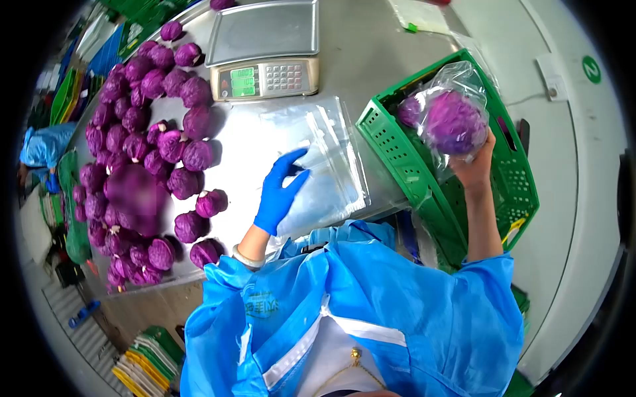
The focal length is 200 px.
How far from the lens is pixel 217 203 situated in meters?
0.56

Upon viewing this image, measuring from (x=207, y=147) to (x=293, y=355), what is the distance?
1.888ft

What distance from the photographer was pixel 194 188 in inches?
21.86

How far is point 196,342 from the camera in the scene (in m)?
0.16

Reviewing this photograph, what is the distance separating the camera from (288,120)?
23.08 inches

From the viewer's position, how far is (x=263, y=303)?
0.23 metres

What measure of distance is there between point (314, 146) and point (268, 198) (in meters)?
0.29

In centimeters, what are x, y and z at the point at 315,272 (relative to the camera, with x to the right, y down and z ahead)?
(-1.0, 10.0, 27.3)

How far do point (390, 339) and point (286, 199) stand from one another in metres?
0.27

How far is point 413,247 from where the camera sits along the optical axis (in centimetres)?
122.4

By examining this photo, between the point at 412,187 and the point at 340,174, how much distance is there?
218 millimetres

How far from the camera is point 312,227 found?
649mm

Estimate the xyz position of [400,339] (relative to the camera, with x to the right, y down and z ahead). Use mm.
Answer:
(70, 126, 142)

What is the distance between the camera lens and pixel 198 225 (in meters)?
0.56

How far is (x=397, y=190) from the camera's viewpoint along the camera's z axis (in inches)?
26.54

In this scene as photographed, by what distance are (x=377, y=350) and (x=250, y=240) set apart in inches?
10.99

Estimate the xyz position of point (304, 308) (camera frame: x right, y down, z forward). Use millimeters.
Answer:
(-20, 117, 198)
